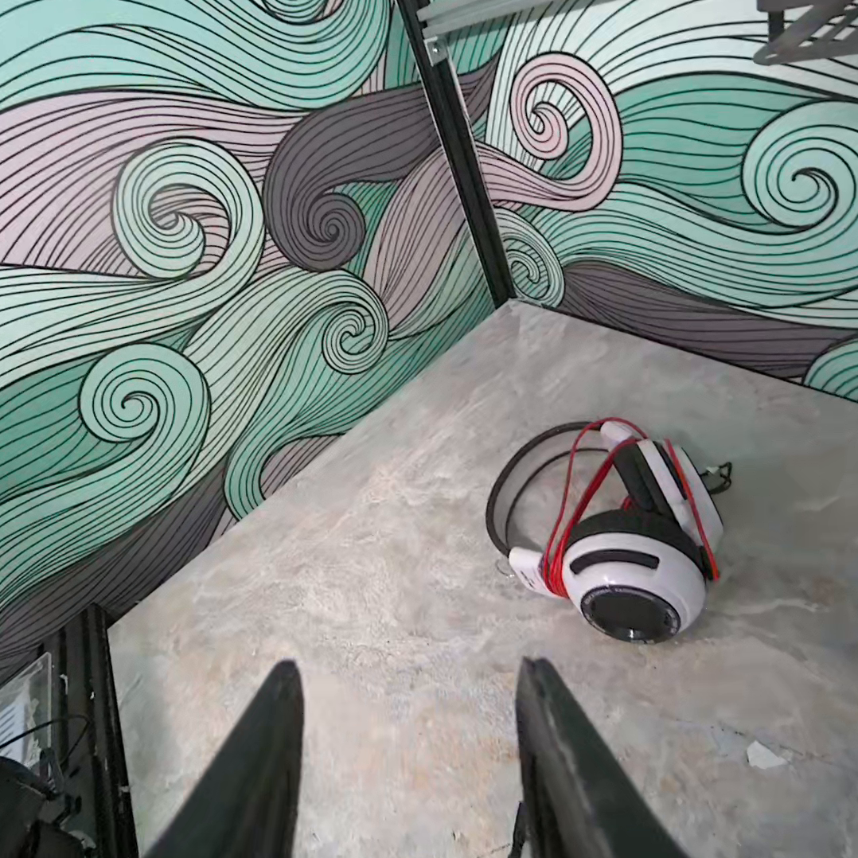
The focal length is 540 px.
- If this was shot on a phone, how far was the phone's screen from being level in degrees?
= 52
